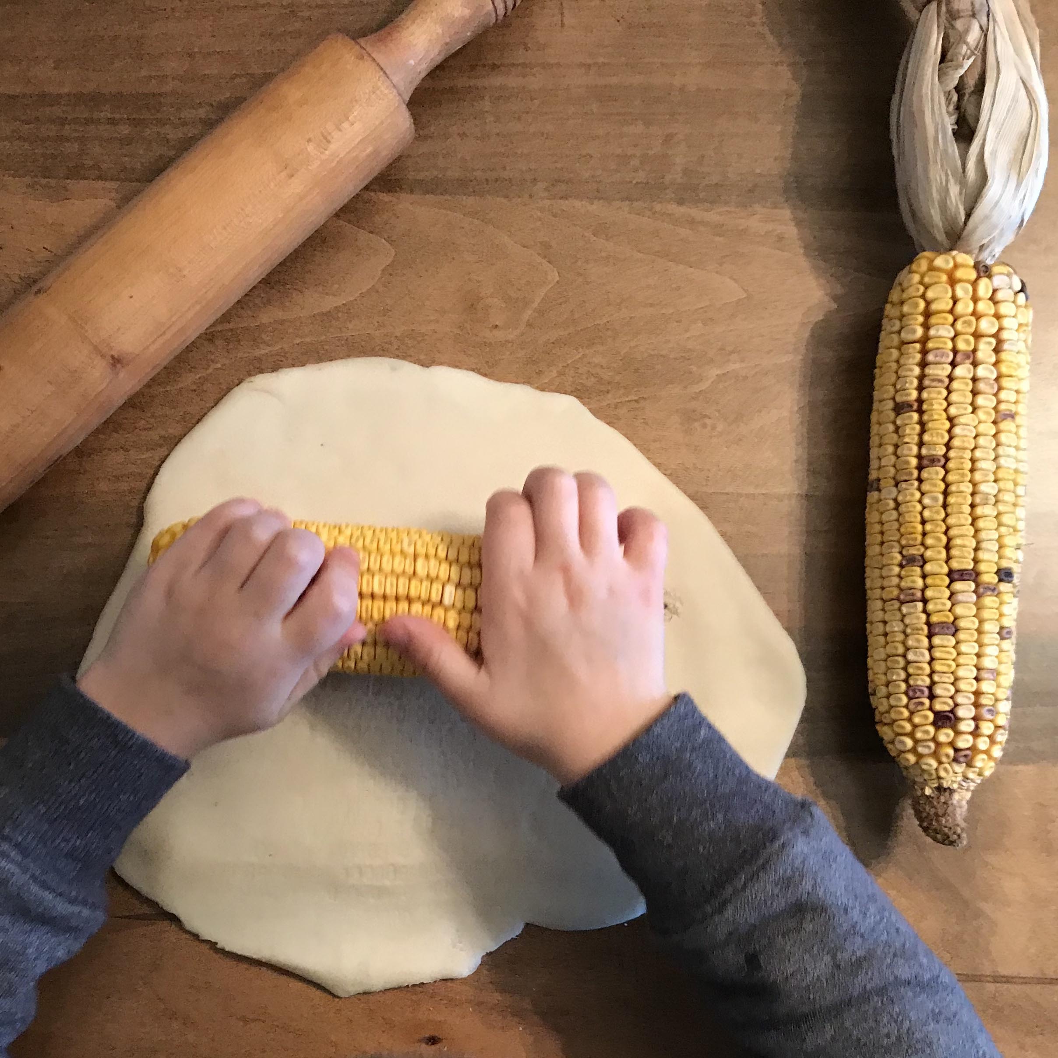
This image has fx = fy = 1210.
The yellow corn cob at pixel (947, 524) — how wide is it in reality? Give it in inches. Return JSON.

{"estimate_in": 1.8}

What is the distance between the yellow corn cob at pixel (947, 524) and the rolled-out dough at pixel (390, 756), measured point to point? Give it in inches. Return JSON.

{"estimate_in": 7.1}

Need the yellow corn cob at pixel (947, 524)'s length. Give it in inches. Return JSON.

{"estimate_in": 6.8}

